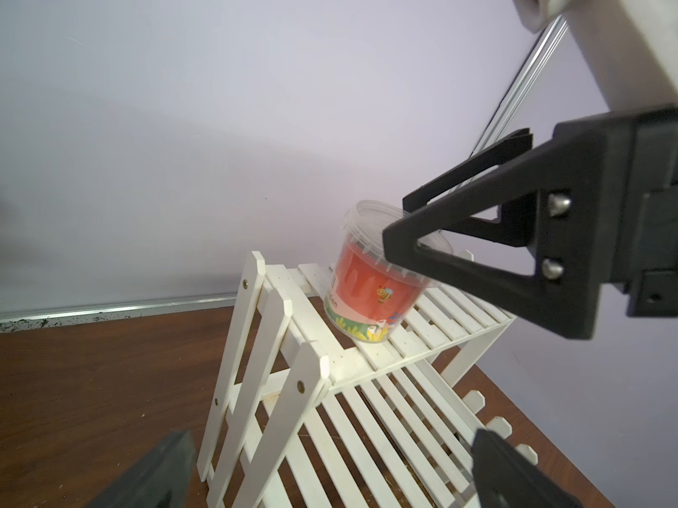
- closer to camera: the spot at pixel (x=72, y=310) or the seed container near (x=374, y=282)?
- the seed container near (x=374, y=282)
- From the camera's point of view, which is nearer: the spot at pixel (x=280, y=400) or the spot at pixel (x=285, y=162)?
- the spot at pixel (x=280, y=400)
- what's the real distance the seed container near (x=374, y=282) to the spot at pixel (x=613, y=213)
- 9 cm
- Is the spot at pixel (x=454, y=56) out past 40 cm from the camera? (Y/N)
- Y
